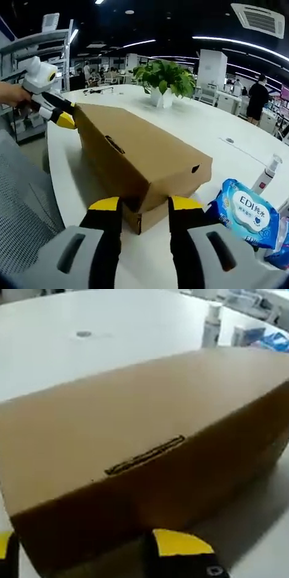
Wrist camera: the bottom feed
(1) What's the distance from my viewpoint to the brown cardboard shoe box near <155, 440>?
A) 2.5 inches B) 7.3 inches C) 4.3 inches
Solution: C
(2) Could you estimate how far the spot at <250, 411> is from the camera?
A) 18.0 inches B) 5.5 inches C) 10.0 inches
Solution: B
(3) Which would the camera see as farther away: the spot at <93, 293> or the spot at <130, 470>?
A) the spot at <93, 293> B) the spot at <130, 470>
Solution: A
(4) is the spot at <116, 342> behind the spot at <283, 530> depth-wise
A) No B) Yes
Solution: B
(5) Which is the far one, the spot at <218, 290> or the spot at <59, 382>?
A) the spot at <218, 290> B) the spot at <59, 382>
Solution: A
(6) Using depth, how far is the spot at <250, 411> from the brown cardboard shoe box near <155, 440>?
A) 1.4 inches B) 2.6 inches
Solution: B
